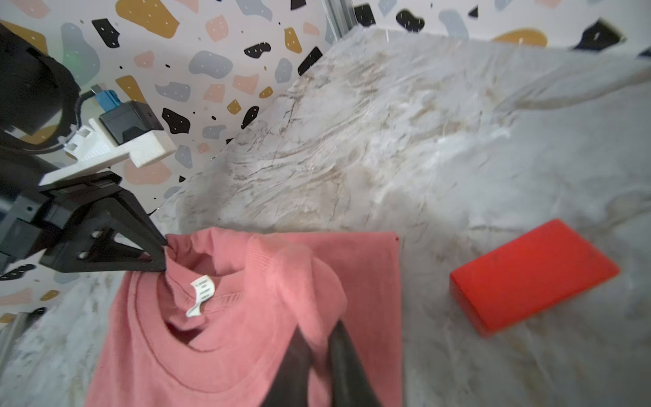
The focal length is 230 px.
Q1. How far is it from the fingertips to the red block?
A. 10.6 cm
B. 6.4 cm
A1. A.

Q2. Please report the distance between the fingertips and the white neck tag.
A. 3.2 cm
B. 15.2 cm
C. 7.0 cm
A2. B.

